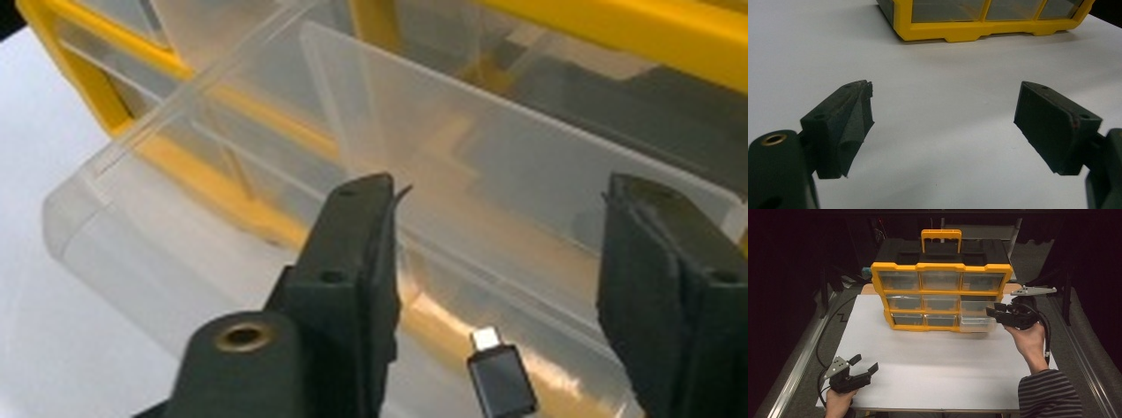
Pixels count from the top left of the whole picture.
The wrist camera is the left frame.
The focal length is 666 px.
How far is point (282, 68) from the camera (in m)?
0.184
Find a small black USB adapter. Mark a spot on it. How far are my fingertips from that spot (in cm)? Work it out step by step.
Where the fingertips would meet: at (500, 252), depth ~ 11.2 cm
Small black USB adapter: at (499, 382), depth ~ 17.4 cm
Forward = object depth - fingertip depth = 17.4 - 11.2 = 6.2 cm
Right of the fingertips ~ 0.5 cm
Down from the fingertips ~ 3.8 cm
Distance = sqrt(forward**2 + right**2 + down**2) = sqrt(6.2**2 + 0.5**2 + 3.8**2) = 7.3 cm
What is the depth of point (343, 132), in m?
0.191
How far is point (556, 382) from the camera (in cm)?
27.9
